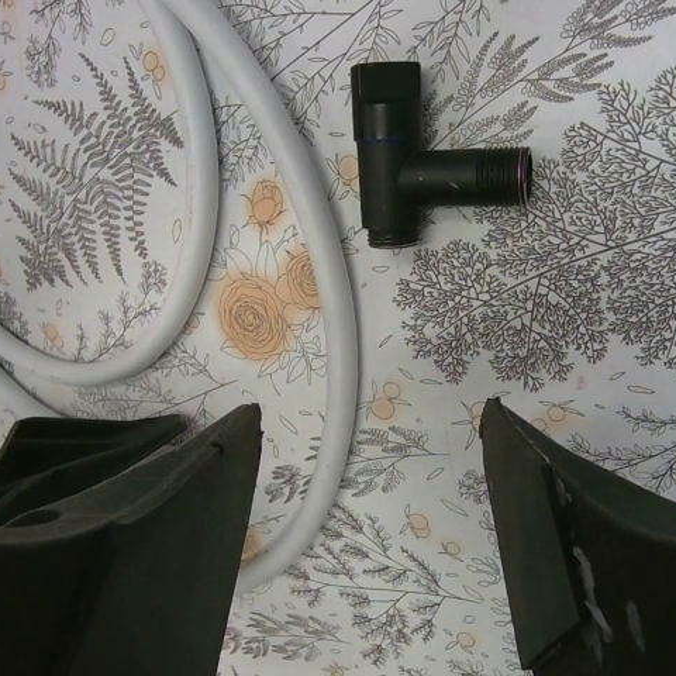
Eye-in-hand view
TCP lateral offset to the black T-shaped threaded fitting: right by 1.1 cm
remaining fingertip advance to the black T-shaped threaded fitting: 9.0 cm
